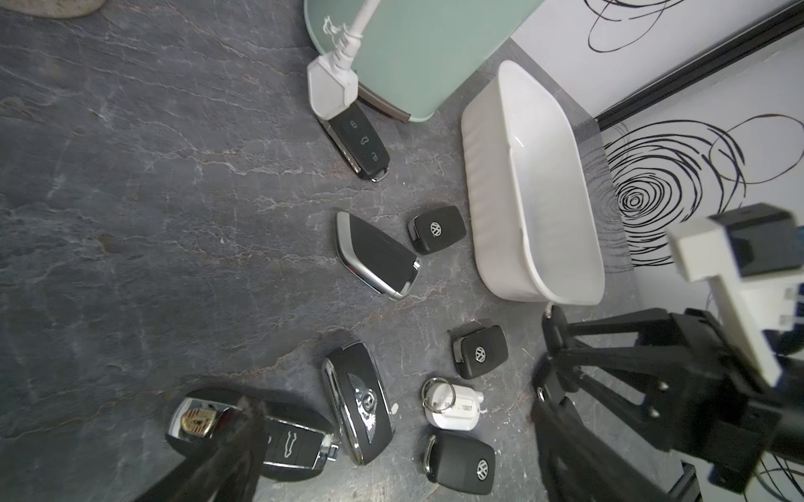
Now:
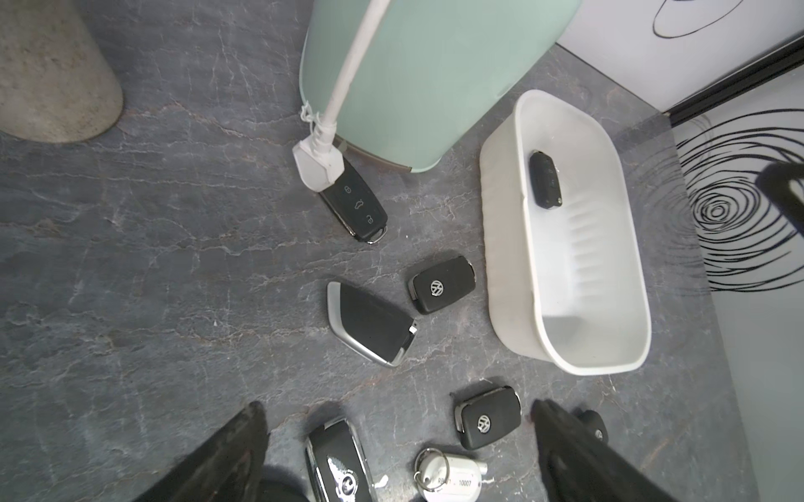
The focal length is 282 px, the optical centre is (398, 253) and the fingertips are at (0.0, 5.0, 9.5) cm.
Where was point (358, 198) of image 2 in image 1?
[363, 134]
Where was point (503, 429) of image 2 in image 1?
[495, 360]
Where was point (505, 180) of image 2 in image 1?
[490, 134]
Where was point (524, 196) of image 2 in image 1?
[510, 147]
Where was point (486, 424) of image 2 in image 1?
[482, 355]
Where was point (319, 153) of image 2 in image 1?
[339, 69]
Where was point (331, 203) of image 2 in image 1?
[337, 136]
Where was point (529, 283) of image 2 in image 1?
[518, 221]
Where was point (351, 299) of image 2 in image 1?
[361, 229]
